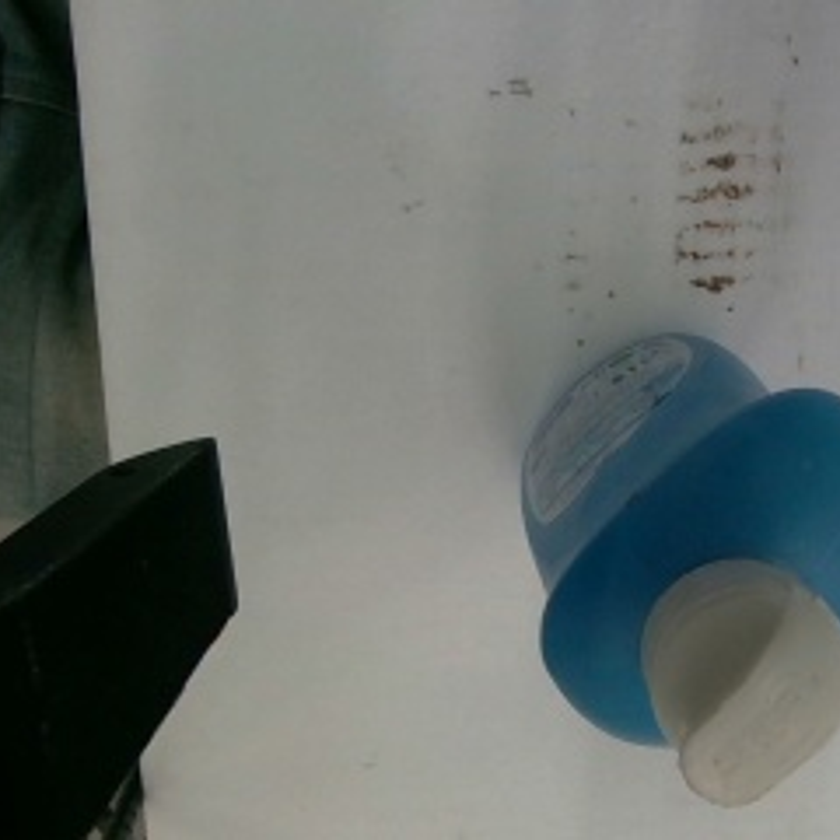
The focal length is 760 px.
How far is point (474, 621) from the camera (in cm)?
31.5
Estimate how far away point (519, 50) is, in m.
0.274
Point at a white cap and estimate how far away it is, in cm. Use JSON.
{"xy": [747, 652], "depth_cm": 11.4}
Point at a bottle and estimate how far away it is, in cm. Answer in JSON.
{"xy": [715, 491], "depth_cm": 14.0}
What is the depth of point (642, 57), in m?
0.275
